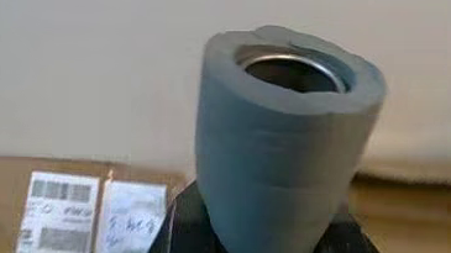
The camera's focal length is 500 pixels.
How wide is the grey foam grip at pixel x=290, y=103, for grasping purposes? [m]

Approx. 0.023 m

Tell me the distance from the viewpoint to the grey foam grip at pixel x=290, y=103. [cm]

Approx. 6.0 cm

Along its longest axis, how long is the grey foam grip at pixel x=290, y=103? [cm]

Approx. 3.6 cm

